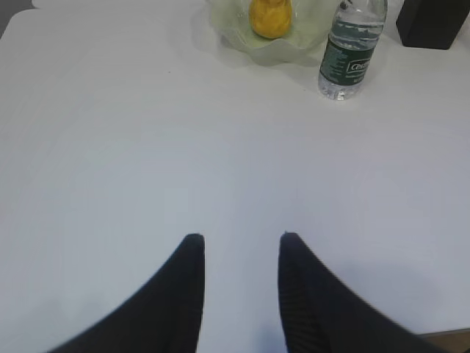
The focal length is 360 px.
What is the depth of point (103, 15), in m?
0.62
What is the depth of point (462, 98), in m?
0.51
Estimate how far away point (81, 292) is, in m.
0.33
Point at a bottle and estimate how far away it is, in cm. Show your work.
Pixel: (360, 18)
Edges: (328, 41), (372, 53)
Span in pixels = sqrt((372 - 328)^2 + (53 - 41)^2) = 46 px
Physical span ≈ 5.6 cm
Depth = focal length * physical span / span in pixels = 360 * 5.6 / 46 = 43.8 cm
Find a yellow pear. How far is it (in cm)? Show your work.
Pixel: (269, 15)
Edges: (250, 19), (291, 19)
Span in pixels = 291 - 250 = 41 px
Physical span ≈ 6.3 cm
Depth = focal length * physical span / span in pixels = 360 * 6.3 / 41 = 55.3 cm
